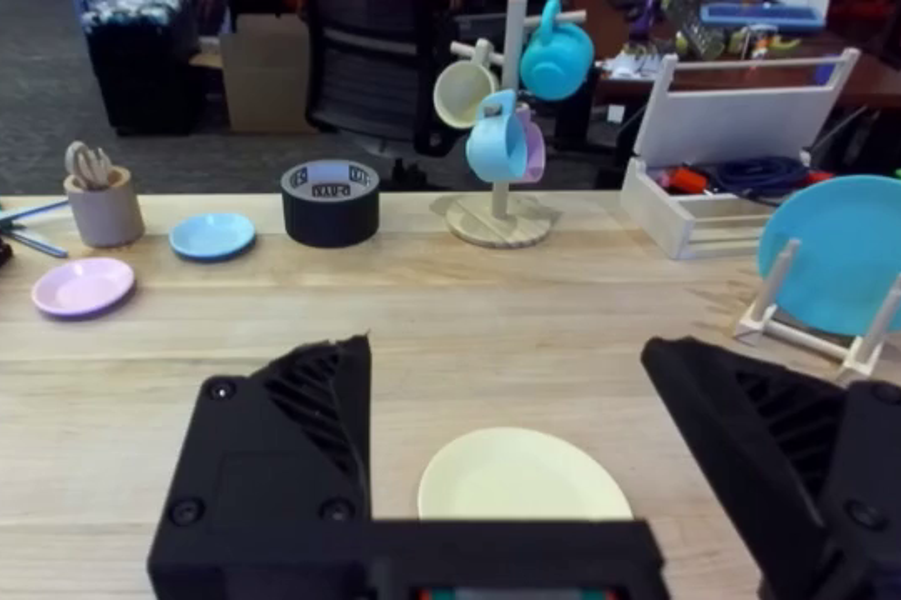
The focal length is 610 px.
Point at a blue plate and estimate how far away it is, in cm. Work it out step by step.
Pixel: (845, 215)
Edges: (833, 179), (833, 332)
Span in the image = 332 - 179 = 153 px
Real span ~ 11.2 cm
Distance from the camera = focal length * real span / span in the image = 610 * 11.2 / 153 = 44.7 cm
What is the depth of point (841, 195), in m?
0.419
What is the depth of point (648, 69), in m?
1.338
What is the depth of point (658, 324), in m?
0.473
